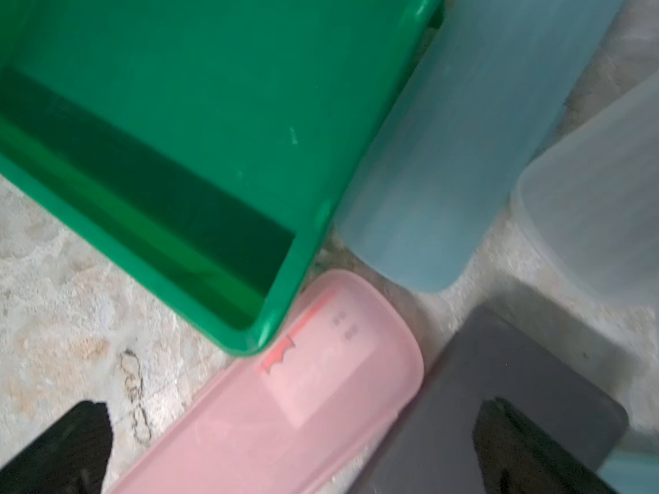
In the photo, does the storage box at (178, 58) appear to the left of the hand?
Yes

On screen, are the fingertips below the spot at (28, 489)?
No

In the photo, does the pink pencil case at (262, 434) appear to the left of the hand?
Yes

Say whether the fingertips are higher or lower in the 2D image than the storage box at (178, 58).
Lower

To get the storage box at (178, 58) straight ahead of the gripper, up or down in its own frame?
Up

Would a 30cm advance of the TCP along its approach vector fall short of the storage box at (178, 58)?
No

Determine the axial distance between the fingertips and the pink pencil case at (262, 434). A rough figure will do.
8cm

